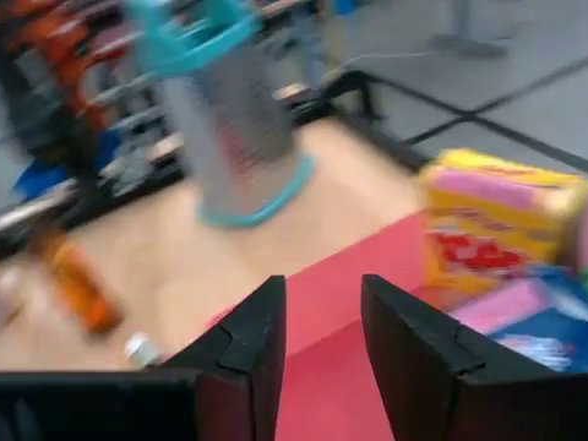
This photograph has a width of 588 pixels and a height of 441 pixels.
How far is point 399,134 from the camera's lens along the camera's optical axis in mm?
2220

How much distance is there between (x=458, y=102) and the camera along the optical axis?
2.320 m

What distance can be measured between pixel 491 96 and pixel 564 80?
0.364 meters

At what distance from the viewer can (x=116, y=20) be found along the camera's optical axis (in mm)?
2020

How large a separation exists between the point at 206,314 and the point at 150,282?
98 millimetres

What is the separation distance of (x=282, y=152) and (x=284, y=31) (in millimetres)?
3776

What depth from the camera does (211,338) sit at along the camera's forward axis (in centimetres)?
6.8

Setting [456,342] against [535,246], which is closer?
[456,342]

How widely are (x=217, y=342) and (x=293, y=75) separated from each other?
11.359ft

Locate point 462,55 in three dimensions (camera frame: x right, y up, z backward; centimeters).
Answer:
(118.7, 116.3, -281.9)

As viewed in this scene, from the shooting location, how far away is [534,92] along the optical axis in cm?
217.1

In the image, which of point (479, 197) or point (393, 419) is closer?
point (393, 419)

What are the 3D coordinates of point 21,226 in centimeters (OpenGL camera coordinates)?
(-40.2, -0.8, -56.7)

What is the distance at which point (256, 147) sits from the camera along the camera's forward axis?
435mm

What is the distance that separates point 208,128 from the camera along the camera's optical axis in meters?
0.397

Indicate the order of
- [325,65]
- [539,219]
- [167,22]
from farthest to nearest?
1. [325,65]
2. [167,22]
3. [539,219]

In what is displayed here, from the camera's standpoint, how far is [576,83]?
2.131 metres
